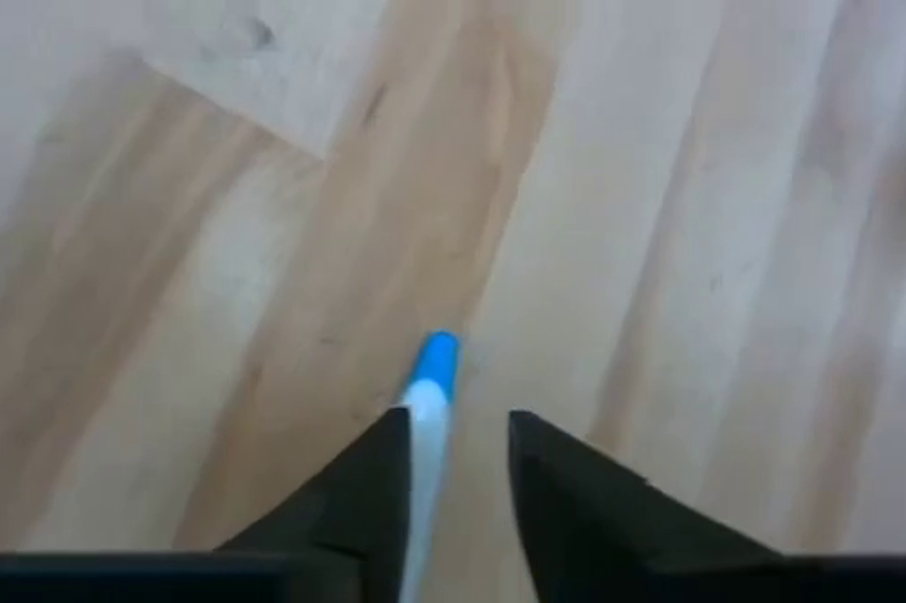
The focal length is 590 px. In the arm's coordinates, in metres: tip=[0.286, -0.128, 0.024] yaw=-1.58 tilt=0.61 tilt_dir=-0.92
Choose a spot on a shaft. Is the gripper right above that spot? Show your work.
Shaft: at (425, 434)
Going straight down, the gripper lands at: (421, 422)
Gap right in the image ≈ 0.001 m
Gap up in the image ≈ -0.002 m
Image right, in the arm's axes = (cos(yaw), sin(yaw)) = (cos(-1.58), sin(-1.58)) = (-0.009, -1.000)
Image up, in the arm's axes = (-sin(yaw), cos(yaw)) = (1.000, -0.009)
Move = gap right × image right + gap up × image up = 0.001 × (-0.009, -1.000) + (-0.002) × (1.000, -0.009) = (-0.002, -0.001) m
Target = tip + move = (0.286, -0.128) + (-0.002, -0.001) = (0.284, -0.129) m
Length of the move = √((-0.002)² + (-0.001)²) = 0.002 m
Lined up (within 0.02 m)? 0.002 < 0.02, so yes
